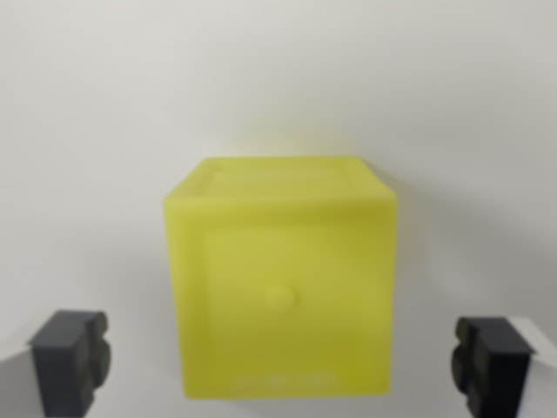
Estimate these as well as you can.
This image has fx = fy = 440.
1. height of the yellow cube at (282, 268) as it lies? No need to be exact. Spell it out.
Five centimetres.
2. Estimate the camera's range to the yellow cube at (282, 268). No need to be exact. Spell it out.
Ten centimetres.
